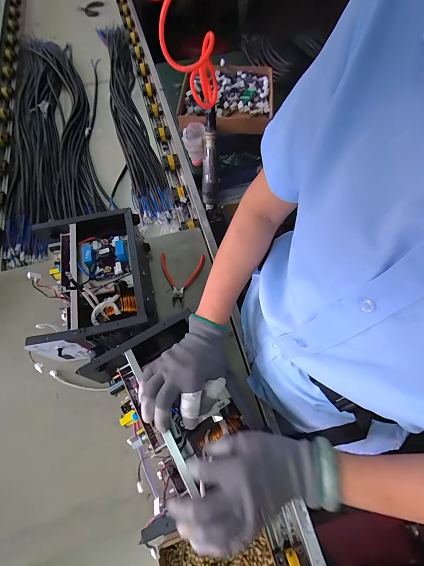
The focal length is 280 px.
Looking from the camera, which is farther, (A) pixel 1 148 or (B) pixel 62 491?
(A) pixel 1 148

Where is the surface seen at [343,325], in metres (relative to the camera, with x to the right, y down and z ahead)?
(0.109, 0.036, 0.236)

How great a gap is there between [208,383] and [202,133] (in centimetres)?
66.8

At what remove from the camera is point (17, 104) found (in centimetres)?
109.8

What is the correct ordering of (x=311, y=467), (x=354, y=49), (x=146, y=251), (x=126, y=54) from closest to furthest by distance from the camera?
1. (x=354, y=49)
2. (x=311, y=467)
3. (x=146, y=251)
4. (x=126, y=54)

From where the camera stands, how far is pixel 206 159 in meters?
0.701

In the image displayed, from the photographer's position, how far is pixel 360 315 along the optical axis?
0.222m

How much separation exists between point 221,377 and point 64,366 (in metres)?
0.378

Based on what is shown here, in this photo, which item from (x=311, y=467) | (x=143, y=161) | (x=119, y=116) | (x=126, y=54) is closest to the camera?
(x=311, y=467)

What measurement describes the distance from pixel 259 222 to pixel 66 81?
4.287ft

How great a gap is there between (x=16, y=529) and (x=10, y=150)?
1.075 m

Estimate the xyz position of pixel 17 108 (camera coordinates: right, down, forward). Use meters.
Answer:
(-0.752, -0.675, 1.090)

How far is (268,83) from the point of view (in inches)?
34.01

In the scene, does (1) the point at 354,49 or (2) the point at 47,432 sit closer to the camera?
(1) the point at 354,49

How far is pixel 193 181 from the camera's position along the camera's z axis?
0.831 m

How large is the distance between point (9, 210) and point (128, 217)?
50.9 cm

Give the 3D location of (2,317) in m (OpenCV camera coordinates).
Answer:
(-0.491, 0.081, 0.663)

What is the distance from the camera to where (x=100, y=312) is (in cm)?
53.3

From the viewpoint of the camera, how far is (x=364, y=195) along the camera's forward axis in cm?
21.3

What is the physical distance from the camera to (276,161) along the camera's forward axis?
326 mm

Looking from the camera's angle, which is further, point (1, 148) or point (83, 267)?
point (1, 148)

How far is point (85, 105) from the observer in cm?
110.8

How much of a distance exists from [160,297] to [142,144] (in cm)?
64.4
